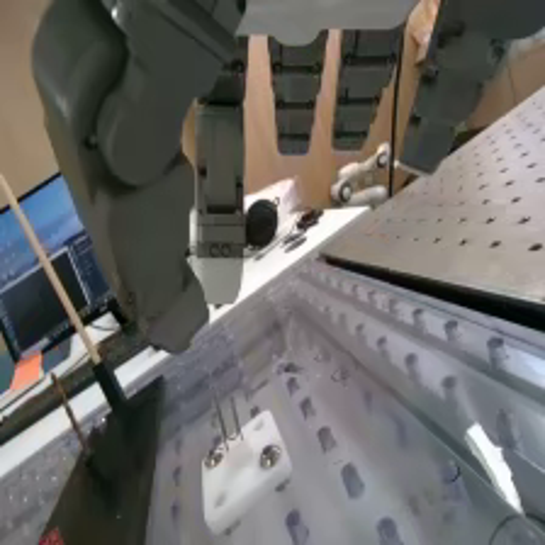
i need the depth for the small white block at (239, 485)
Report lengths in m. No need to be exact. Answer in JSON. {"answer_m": 0.14}
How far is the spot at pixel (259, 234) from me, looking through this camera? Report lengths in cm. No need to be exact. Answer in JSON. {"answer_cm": 97}
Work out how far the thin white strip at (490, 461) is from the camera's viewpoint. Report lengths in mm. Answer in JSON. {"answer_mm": 103}
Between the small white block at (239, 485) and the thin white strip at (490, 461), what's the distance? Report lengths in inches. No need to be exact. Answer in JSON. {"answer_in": 4}
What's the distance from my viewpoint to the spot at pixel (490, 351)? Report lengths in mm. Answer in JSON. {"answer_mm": 138}
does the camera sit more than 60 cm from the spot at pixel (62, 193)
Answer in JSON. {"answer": true}
